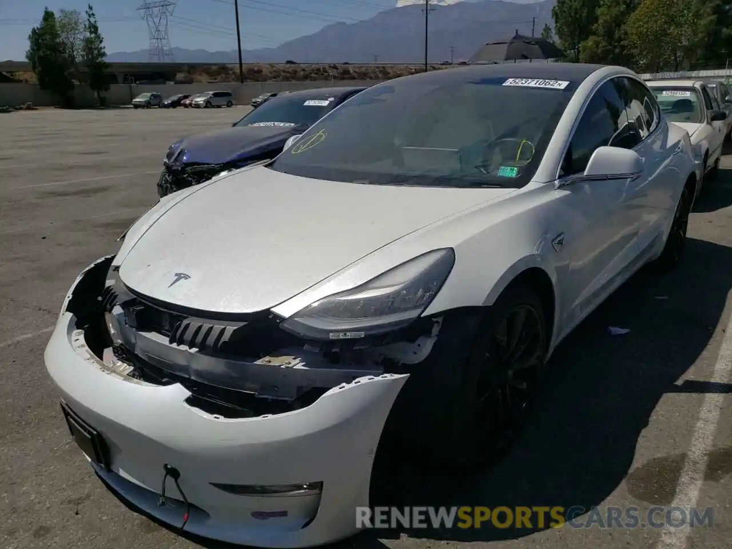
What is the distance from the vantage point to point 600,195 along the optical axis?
11.0ft

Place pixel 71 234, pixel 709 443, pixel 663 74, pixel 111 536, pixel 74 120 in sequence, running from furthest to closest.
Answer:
pixel 74 120 > pixel 663 74 > pixel 71 234 > pixel 709 443 > pixel 111 536

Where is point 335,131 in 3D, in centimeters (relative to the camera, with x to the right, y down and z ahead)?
(-18, -86, 379)

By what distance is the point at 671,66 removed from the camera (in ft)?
101

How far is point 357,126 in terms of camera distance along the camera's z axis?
3.74 metres

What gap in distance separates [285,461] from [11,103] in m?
62.8

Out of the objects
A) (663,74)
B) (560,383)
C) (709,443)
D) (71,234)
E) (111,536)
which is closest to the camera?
(111,536)

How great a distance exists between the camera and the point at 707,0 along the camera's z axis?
41594mm

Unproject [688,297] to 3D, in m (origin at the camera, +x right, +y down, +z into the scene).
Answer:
(2.43, 0.17, 4.75)

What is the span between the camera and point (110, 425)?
2166 millimetres

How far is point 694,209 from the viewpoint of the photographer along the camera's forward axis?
25.6 ft

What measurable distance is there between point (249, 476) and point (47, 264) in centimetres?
486

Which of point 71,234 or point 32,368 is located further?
point 71,234

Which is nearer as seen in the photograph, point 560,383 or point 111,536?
point 111,536

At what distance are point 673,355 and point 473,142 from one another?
181cm

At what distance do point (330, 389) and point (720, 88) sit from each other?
43.5 feet

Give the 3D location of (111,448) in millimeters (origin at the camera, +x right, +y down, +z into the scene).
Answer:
(-909, 623, 2254)

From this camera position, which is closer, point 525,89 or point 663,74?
point 525,89

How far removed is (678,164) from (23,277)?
18.3 feet

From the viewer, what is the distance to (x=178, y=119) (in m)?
33.0

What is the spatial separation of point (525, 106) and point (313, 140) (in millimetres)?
1266

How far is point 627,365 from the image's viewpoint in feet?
12.0

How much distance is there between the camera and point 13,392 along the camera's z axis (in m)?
3.51
